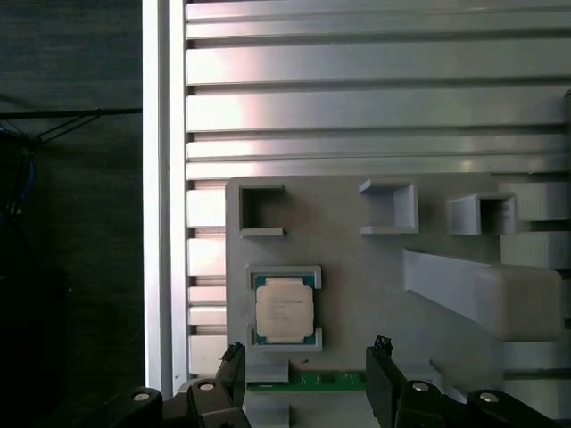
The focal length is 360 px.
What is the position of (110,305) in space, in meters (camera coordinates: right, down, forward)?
(-0.548, 0.273, 1.106)

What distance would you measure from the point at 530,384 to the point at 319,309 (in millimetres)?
180

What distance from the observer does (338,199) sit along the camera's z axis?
0.926 feet

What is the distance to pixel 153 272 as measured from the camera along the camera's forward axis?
0.956 ft

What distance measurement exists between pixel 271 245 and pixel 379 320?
0.10 meters

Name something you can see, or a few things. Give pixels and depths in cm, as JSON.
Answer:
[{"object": "green memory stick", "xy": [307, 382], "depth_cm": 26.0}]

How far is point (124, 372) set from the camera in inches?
43.30

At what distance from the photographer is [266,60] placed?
0.961 feet

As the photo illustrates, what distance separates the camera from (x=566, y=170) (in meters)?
0.28

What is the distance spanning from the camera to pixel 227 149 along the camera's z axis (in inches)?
11.54

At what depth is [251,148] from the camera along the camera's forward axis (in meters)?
0.29

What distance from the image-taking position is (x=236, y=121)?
0.960 feet

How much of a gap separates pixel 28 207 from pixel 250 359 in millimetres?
1181

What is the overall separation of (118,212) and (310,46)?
3.276ft

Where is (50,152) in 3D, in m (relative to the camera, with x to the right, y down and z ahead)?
(-0.758, -0.214, 1.134)

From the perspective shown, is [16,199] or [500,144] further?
[16,199]

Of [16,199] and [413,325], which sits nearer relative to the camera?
[413,325]

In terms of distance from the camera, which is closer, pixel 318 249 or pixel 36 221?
pixel 318 249
